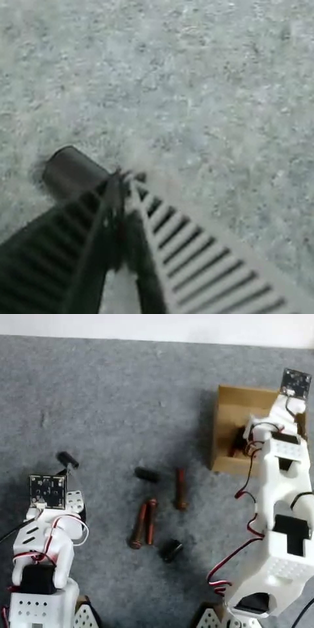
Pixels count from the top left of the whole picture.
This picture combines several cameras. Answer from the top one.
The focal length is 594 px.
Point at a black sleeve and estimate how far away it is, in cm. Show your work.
Location: (73, 170)
Edge pixels: (51, 195), (88, 158)
Size in the image = √((88 − 51)² + (195 − 158)²) = 52 px
Physical size ≈ 1.9 cm
Distance = focal length × physical size / size in the image = 594 × 1.9 / 52 = 21.7 cm
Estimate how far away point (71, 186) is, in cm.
21.2
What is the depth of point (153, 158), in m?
0.233
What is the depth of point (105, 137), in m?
0.242
